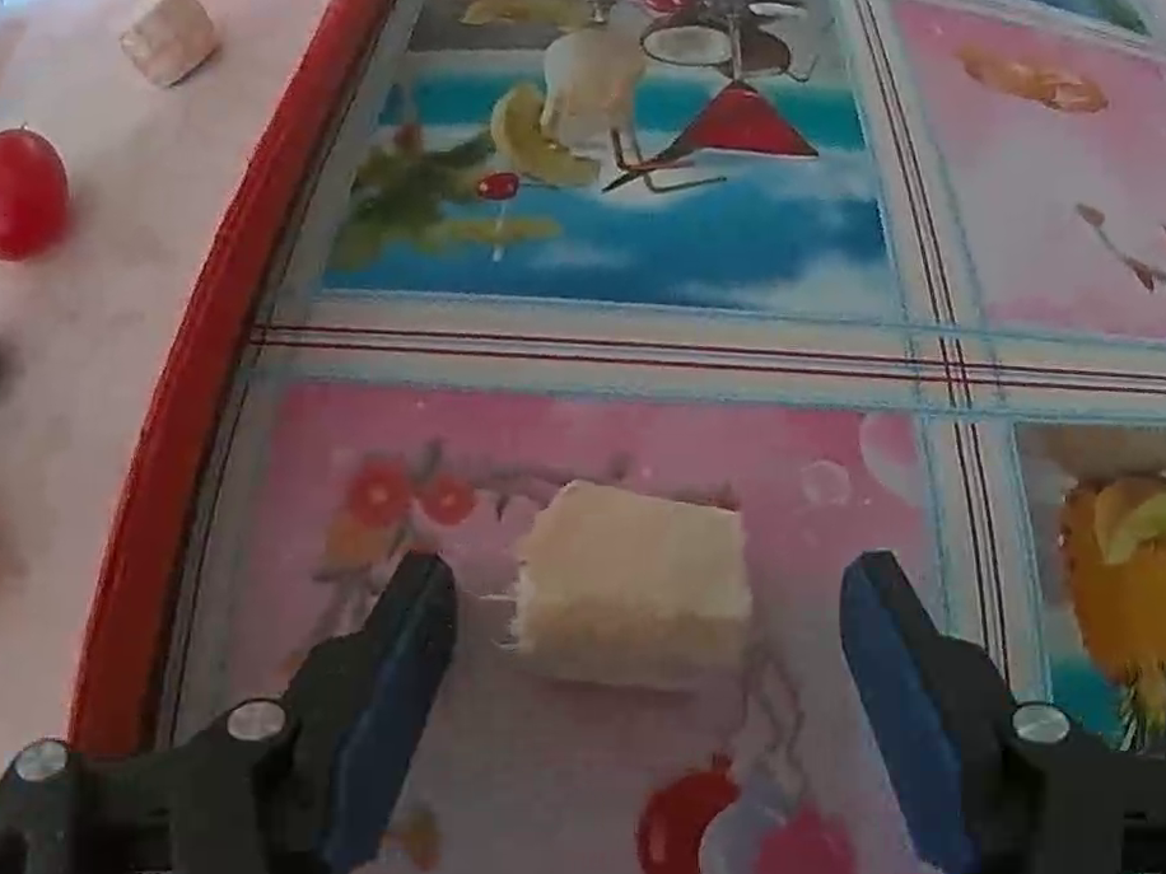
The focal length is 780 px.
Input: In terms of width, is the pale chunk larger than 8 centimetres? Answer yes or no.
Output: no
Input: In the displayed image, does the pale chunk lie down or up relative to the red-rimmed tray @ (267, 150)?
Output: down
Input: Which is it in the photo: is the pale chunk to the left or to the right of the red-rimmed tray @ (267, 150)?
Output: right
